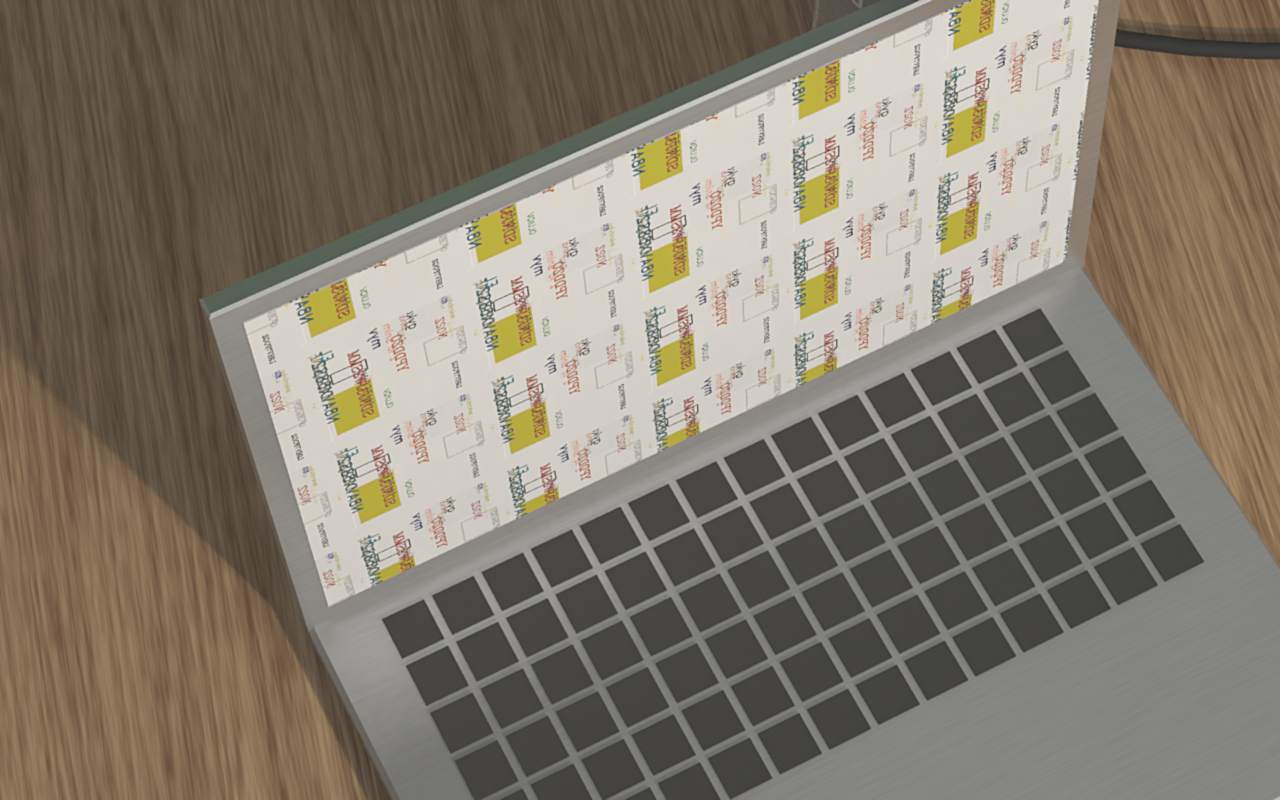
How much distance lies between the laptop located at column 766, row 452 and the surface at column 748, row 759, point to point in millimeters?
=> about 113mm
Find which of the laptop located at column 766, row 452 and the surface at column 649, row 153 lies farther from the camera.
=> the laptop located at column 766, row 452
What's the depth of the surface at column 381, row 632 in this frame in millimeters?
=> about 979mm
